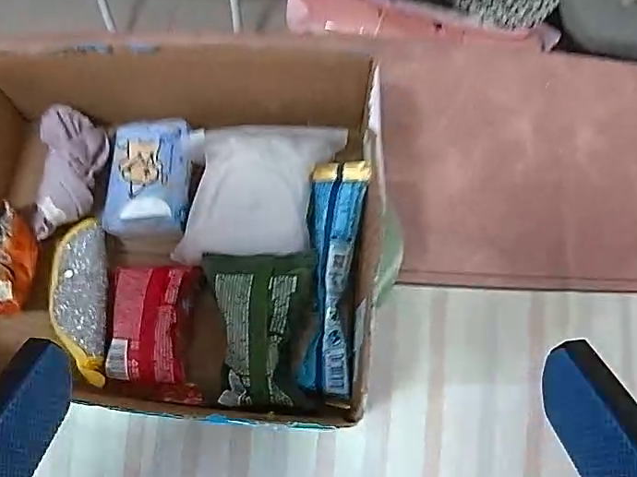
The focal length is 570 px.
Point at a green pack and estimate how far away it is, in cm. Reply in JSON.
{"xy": [264, 330], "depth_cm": 36.4}
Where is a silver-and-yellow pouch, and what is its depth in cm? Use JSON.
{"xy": [81, 298], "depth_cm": 39.8}
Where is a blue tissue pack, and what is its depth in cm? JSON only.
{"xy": [149, 173], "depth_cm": 45.2}
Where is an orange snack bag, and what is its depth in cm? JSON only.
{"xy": [3, 261], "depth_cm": 40.5}
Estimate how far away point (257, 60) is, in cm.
41.9
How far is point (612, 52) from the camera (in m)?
0.904
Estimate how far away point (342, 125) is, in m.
0.473
